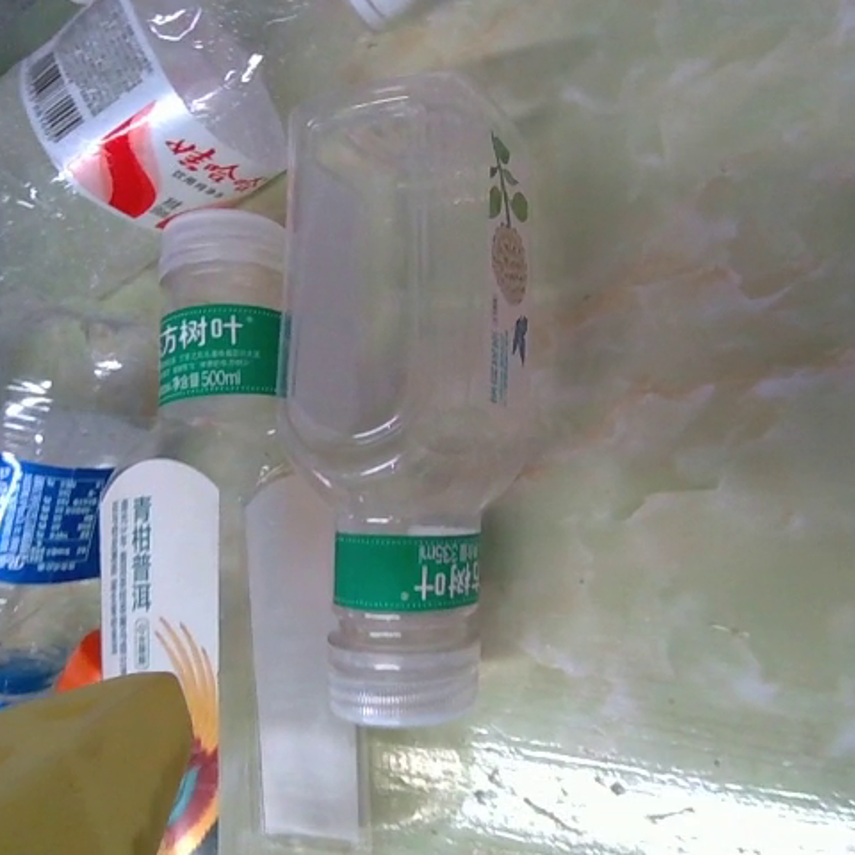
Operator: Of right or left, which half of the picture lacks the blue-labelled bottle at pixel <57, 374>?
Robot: right
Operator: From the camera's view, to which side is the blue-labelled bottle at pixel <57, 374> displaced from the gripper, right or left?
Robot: left
